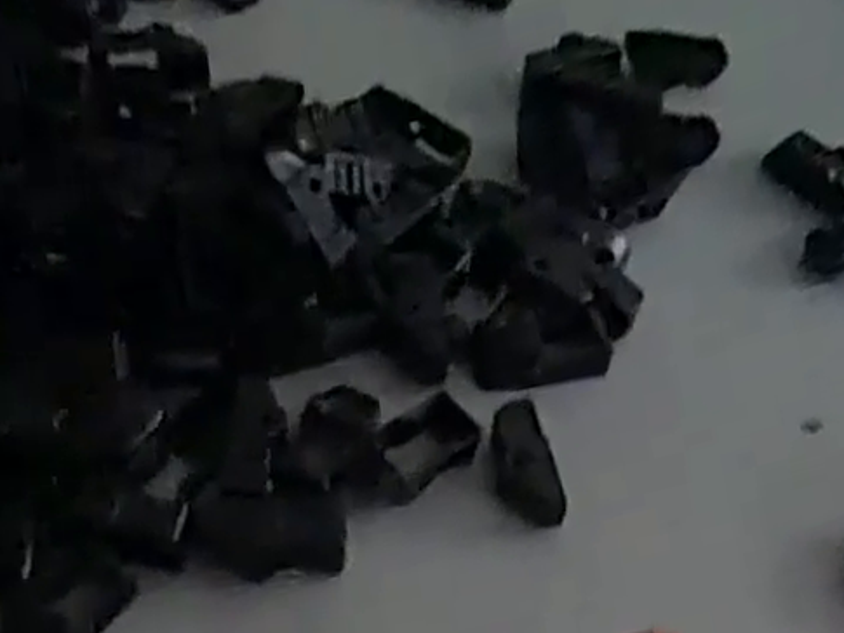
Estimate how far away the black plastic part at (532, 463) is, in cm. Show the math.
Edges: (504, 404), (542, 528)
Actual span ≈ 4.5 cm
Apparent span = √((542 − 504)² + (528 − 404)²) = 130 px
Focal length ≈ 1220 px
Depth = focal length × actual span ÷ apparent span = 1220 × 4.5 ÷ 130 = 42.2 cm
